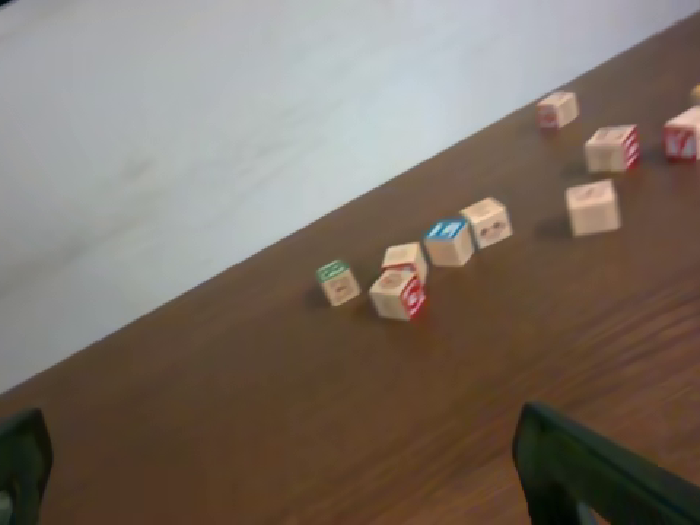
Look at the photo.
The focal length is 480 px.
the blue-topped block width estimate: 4.3 cm.
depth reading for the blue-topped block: 40.9 cm.
